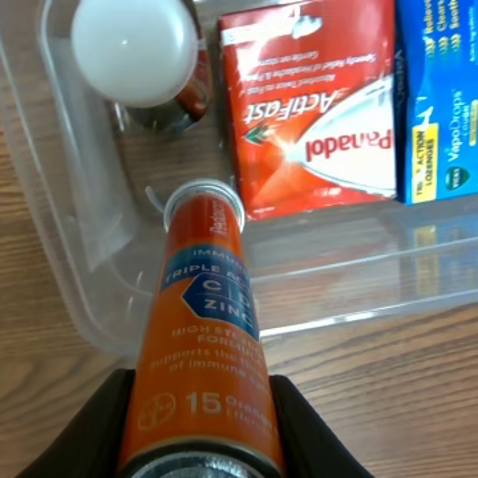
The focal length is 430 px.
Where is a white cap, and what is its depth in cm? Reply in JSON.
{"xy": [136, 41], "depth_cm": 9.9}
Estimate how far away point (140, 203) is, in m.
0.234
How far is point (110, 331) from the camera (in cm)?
15.2
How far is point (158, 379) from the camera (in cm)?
7.7
